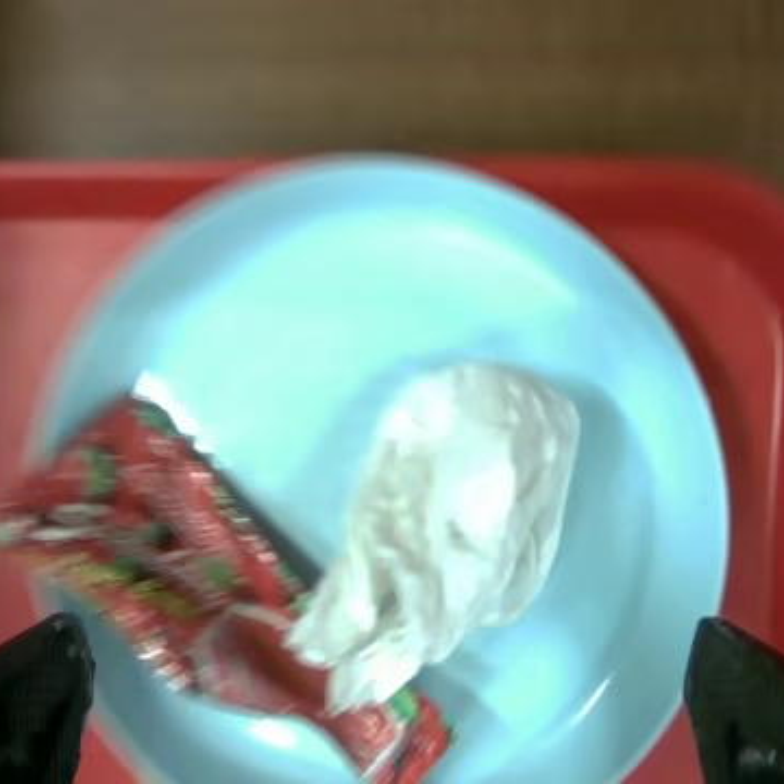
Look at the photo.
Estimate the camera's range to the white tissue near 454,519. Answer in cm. approximately 18.2cm
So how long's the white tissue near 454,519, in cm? approximately 9.3cm
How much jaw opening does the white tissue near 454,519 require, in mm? approximately 54mm
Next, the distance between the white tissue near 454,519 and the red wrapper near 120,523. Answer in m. approximately 0.094m
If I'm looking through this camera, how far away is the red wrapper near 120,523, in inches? approximately 7.8in
